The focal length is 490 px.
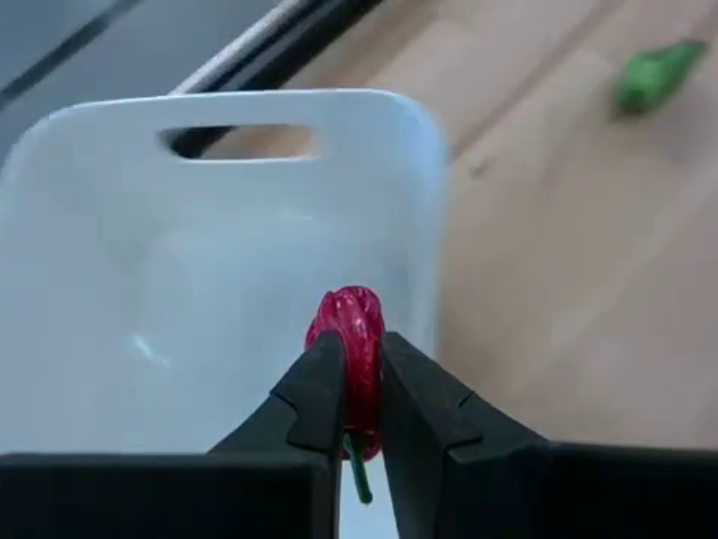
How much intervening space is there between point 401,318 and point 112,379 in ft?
0.396

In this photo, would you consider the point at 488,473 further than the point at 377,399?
No

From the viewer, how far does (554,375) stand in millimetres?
195

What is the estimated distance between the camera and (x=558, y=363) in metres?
0.196

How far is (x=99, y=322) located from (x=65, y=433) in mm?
44

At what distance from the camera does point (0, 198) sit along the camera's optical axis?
0.466 feet

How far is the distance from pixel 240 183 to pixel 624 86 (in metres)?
0.173

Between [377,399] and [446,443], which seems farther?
[377,399]

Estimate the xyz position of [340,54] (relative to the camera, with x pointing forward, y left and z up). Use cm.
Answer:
(26.0, 1.1, 11.5)

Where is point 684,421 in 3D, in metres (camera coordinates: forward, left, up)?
(0.186, -0.118, -0.055)

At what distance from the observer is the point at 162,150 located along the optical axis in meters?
0.176

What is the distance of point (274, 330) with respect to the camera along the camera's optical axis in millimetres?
203

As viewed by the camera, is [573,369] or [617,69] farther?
[617,69]

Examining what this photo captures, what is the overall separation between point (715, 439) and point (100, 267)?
0.789 feet

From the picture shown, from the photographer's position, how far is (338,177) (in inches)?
7.38

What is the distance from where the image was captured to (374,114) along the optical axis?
15.1 cm

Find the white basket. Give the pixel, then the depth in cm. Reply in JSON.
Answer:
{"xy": [90, 313], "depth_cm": 18.0}

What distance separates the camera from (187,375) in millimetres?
197

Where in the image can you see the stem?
[361, 478]
